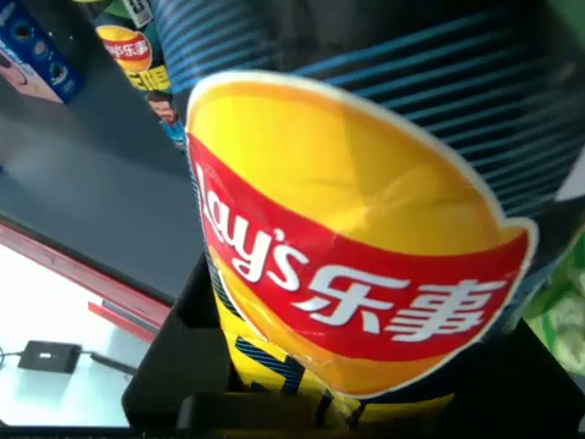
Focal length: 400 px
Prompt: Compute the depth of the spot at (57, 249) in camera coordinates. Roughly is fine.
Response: 42 centimeters.

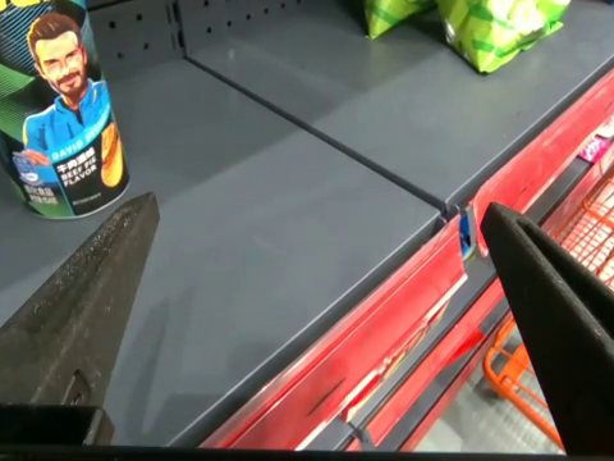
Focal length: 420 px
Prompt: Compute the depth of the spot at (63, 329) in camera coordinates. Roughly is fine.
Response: 8 centimeters.

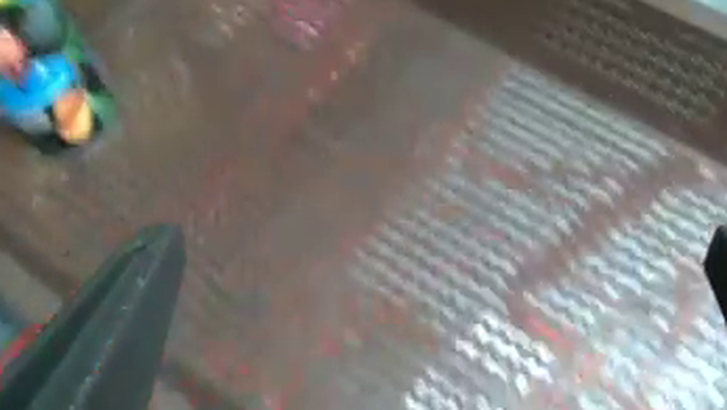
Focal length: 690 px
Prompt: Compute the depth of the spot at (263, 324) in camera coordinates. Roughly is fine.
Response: 38 centimeters.

